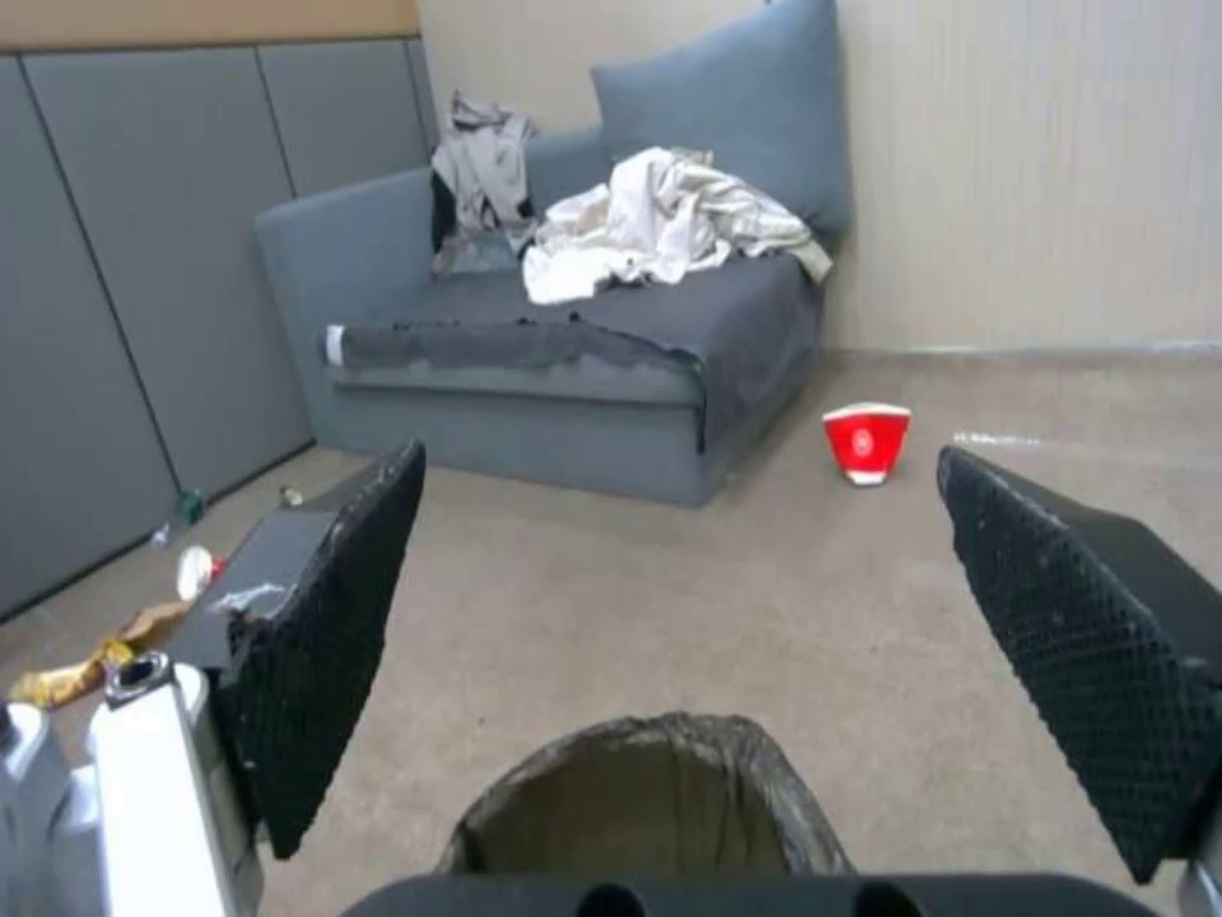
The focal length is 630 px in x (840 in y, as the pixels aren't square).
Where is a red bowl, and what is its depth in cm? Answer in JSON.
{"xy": [863, 431], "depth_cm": 114.1}
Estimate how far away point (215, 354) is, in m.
1.74
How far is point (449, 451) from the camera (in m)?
1.59
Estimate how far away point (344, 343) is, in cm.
165.2
